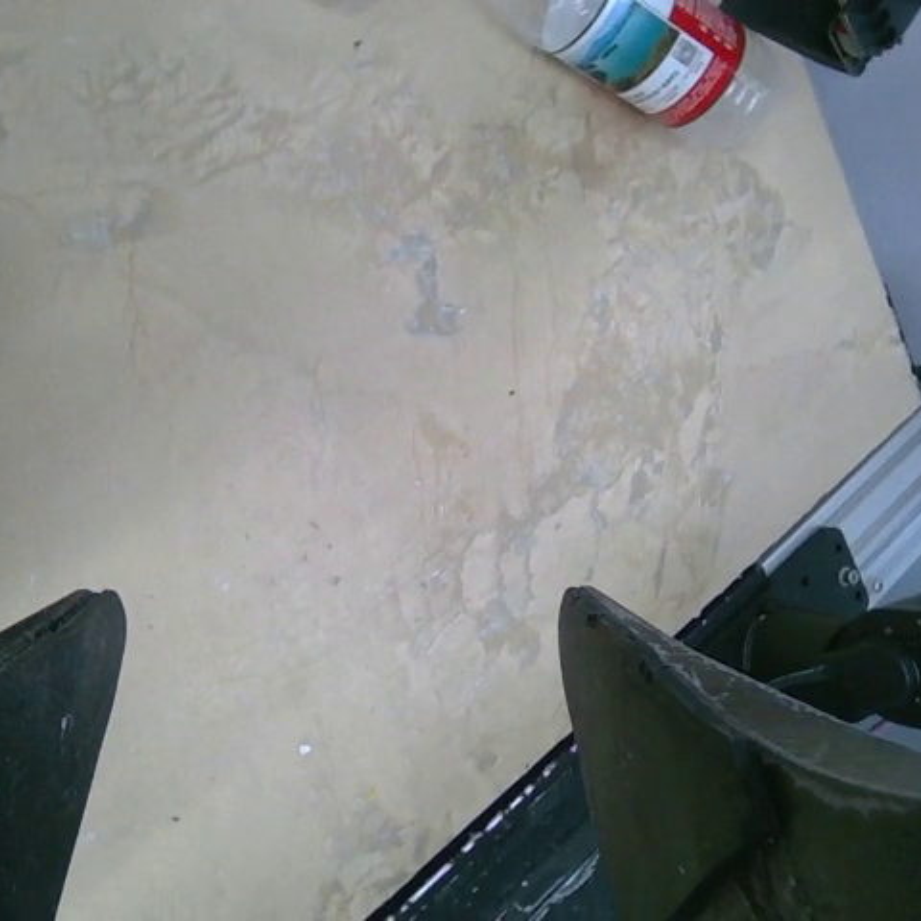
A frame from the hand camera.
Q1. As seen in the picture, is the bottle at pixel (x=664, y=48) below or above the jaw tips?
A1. Above

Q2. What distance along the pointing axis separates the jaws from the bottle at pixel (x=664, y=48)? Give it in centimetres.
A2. 36.9 cm

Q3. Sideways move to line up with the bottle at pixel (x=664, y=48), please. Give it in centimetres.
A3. Right by 15.7 cm

